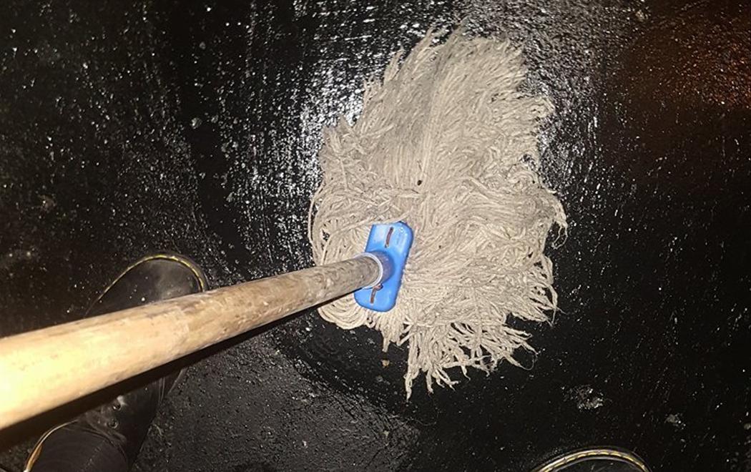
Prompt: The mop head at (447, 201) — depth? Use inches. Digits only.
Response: 42.2

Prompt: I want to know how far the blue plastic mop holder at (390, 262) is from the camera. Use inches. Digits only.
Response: 41.4

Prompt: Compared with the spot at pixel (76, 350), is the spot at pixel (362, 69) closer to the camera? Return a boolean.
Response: False

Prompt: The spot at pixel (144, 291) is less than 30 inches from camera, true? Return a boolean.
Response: False

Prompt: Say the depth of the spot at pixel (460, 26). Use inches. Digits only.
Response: 43.9

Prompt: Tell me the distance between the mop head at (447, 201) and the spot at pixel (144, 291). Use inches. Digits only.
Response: 15.7

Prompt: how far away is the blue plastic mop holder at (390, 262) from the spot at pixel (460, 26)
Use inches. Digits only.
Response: 11.5

